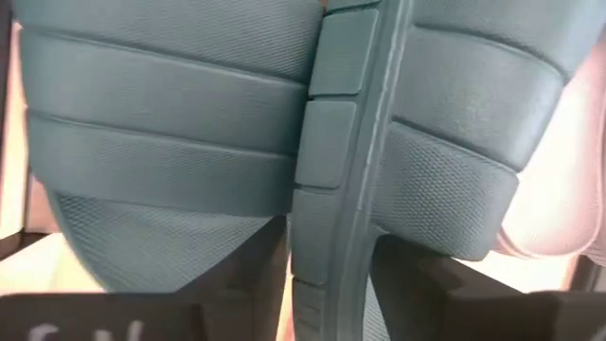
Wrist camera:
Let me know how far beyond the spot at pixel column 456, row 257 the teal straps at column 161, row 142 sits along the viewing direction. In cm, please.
Approx. 2.6 centimeters.
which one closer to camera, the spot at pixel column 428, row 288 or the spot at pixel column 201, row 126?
The spot at pixel column 428, row 288.
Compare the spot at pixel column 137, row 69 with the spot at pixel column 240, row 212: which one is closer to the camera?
The spot at pixel column 137, row 69.
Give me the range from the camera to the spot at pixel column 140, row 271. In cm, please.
Approx. 11.5 centimeters.
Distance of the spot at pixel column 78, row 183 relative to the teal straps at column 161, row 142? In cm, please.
Approx. 3.3 centimeters.
